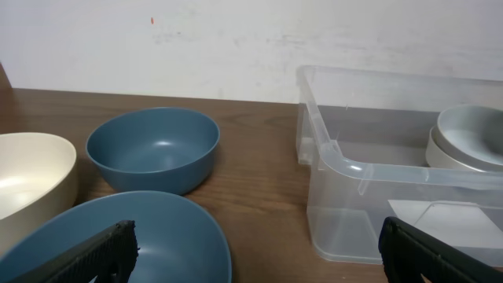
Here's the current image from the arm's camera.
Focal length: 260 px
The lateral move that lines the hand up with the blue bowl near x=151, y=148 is 0.16 meters left.
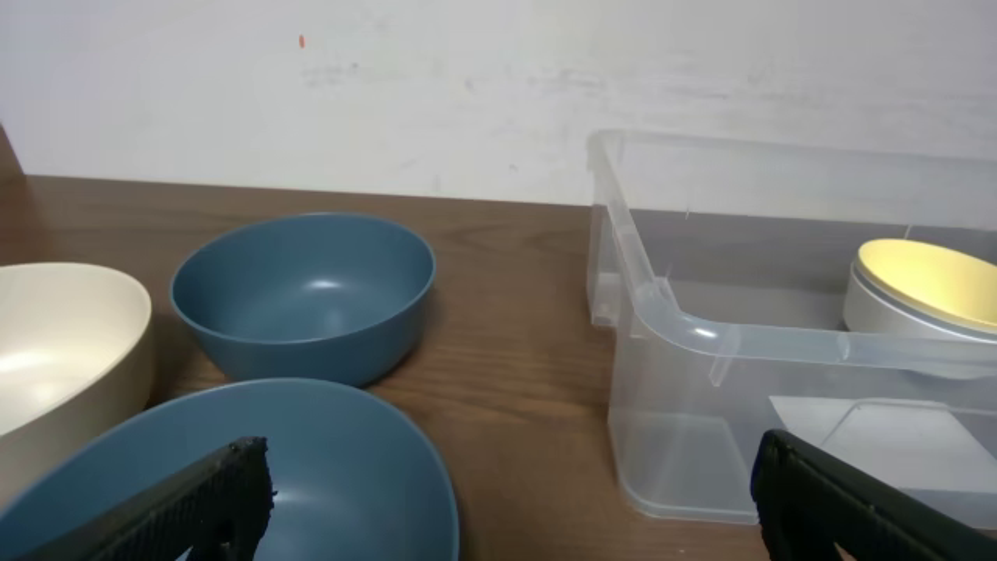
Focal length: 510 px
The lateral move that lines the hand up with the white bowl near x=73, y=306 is 0.28 meters left.
